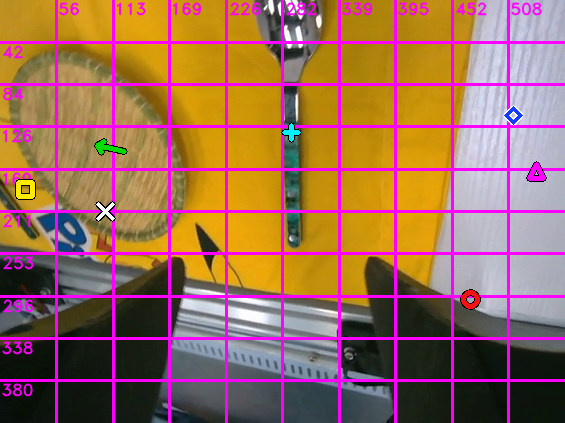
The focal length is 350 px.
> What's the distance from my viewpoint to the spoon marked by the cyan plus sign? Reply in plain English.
That's 9.7 inches.
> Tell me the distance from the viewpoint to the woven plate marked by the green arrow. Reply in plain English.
The camera is 12.8 inches from the woven plate marked by the green arrow.
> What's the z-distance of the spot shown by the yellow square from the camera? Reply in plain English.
15.7 inches, roughly.
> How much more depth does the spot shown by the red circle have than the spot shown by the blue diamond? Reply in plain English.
Just about 3.2 inches.
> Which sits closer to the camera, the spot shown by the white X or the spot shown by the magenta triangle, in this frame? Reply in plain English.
The spot shown by the magenta triangle, I think.
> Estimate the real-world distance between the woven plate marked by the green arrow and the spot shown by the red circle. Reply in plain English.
Straight line: 14.2 inches.
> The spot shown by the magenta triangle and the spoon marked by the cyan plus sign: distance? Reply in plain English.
6.3 inches
